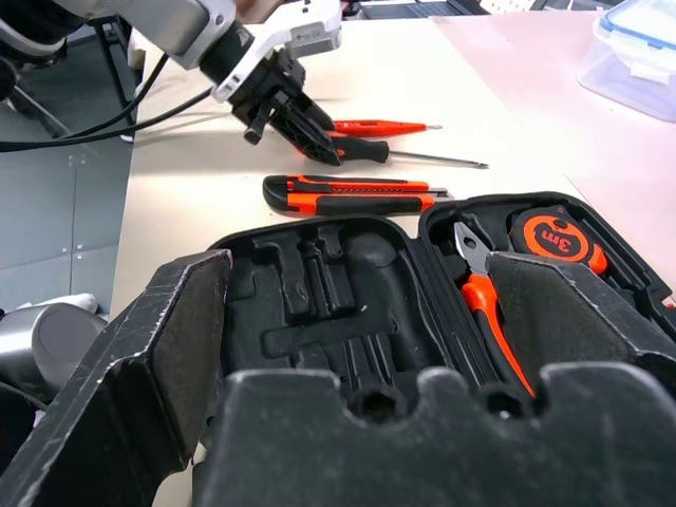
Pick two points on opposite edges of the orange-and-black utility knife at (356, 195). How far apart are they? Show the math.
Real size: about 15.0 cm
Opposite edges: (264, 195), (449, 195)
Size in pixels = 449 - 264 = 185 px
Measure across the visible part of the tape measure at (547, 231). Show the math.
Real size: about 5.6 cm
Opposite edges: (514, 222), (597, 245)
Size in pixels = sqrt((597 - 514)^2 + (245 - 222)^2) = 86 px
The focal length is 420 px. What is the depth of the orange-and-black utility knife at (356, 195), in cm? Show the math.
Distance from the camera = focal length * real size / size in pixels = 420 * 15.0 / 185 = 34.1 cm
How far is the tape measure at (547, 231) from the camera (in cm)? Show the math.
Distance from the camera = focal length * real size / size in pixels = 420 * 5.6 / 86 = 27.3 cm
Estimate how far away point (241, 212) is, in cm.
33.1
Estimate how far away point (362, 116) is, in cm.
42.6
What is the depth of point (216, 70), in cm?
31.5
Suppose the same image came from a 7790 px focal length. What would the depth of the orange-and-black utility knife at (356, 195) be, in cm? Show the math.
Distance from the camera = focal length * real size / size in pixels = 7790 * 15.0 / 185 = 631.6 cm
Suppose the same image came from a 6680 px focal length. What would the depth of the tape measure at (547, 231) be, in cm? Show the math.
Distance from the camera = focal length * real size / size in pixels = 6680 * 5.6 / 86 = 435.0 cm
